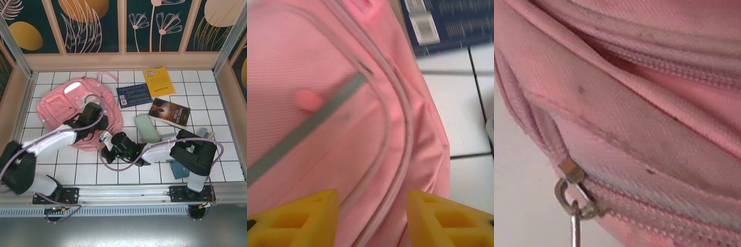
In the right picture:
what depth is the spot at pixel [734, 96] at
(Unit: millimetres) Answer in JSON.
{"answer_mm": 132}

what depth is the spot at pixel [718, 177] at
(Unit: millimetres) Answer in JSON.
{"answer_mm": 120}

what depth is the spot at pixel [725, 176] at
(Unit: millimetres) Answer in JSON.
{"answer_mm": 120}

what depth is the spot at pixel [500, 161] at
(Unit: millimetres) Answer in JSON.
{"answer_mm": 171}

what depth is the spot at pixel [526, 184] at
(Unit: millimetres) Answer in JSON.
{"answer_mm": 165}

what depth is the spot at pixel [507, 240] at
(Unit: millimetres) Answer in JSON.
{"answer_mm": 156}

